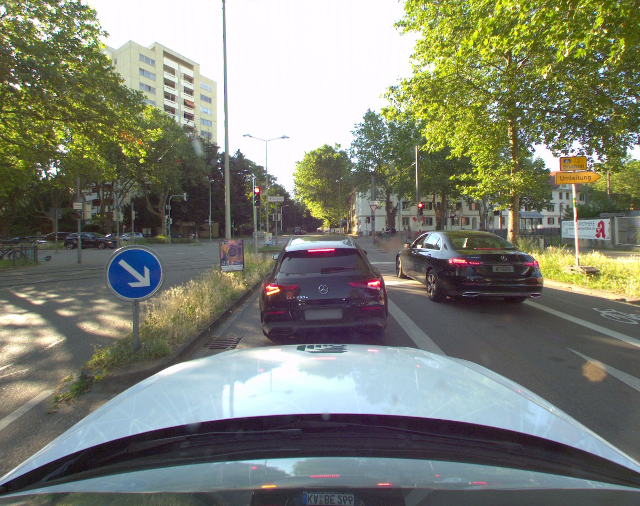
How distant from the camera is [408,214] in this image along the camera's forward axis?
57523mm

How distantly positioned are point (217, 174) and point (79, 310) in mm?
57442

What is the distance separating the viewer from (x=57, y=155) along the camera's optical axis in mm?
14854

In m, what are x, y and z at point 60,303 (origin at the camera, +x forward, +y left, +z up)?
(7.11, 6.01, -1.14)

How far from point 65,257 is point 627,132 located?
102 feet

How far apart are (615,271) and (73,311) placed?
13.8 meters

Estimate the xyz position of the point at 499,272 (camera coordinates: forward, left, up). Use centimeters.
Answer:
(539, -314, -33)

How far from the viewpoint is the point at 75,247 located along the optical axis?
26447mm

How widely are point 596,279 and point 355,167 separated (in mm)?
35358

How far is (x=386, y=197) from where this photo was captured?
4639cm

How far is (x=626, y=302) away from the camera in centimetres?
640

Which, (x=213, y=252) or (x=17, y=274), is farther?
(x=213, y=252)

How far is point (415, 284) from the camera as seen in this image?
8.13m

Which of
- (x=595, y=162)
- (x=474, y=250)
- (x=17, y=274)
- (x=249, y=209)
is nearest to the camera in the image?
(x=474, y=250)

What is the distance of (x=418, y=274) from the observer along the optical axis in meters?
8.55

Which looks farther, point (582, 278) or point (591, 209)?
point (591, 209)

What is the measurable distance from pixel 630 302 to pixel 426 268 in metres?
4.06

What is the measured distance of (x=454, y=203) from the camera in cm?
4847

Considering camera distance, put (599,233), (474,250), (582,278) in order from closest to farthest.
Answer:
(474,250) → (582,278) → (599,233)

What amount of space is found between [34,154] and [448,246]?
2366cm

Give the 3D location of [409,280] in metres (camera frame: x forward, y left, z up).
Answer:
(8.65, -2.49, -0.74)

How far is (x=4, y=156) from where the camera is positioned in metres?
16.5

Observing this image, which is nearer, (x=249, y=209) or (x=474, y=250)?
(x=474, y=250)
